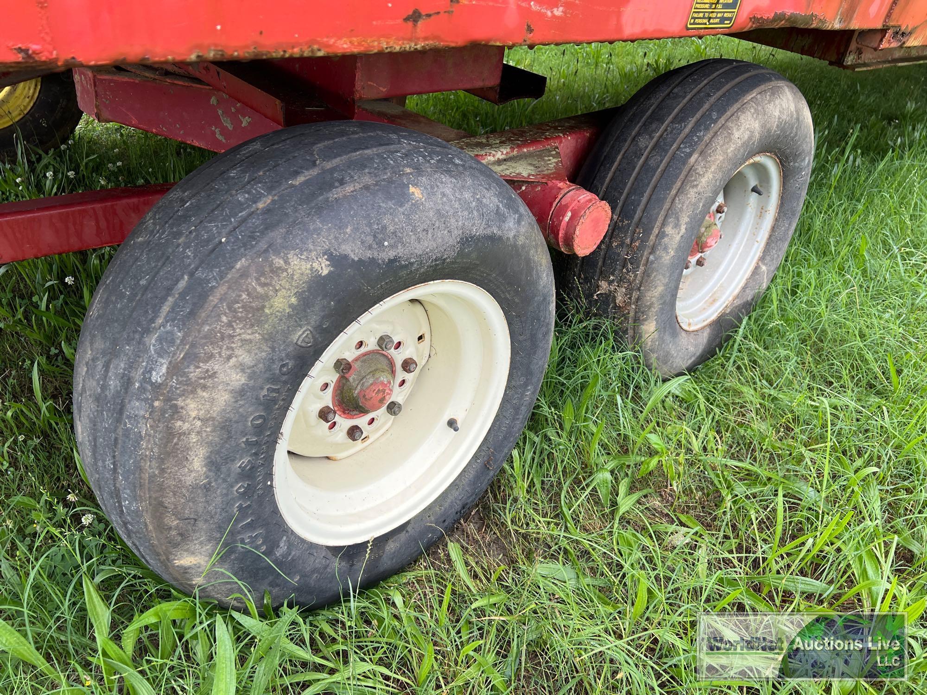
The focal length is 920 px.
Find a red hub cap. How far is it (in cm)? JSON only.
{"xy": [364, 384], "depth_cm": 151.8}
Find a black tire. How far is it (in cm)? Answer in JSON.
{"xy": [237, 351], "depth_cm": 122.6}
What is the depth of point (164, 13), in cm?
101.4
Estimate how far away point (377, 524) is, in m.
1.569
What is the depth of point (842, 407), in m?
1.949
